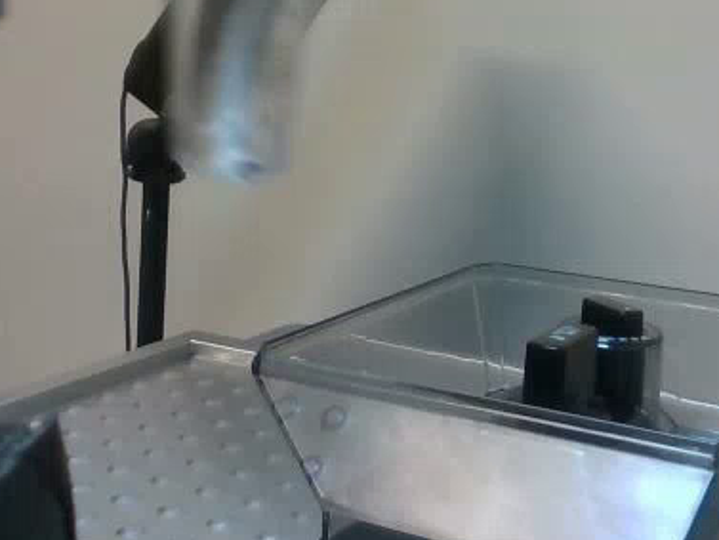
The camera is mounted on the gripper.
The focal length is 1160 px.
Query: Depth reading at the surface at (241, 458)? (Unit: metres) No need to be exact.
Result: Approximately 0.4 meters.
Query: Is the camera more than 2 meters away from the black stand located at (149, 237)? (Y/N)
Result: N
Query: Please report the distance between the lens and the surface at (378, 250). (Unit: metres) No need to be exact.
Result: Depth: 1.4 meters.
Query: What's the straight distance from the black stand located at (149, 237) over to the surface at (542, 165)? (Unit: metres) No need to be exact.
Result: I'd say 0.4 meters.
Query: Say how much deeper the surface at (130, 25) sits than the surface at (451, 525). (Unit: metres) No need to be exact.
Result: It's 1.2 meters farther away.
Query: Calculate the distance from the surface at (451, 525) to the surface at (536, 226). (Unit: metres) No need to be exact.
Result: Straight line: 1.0 meters.
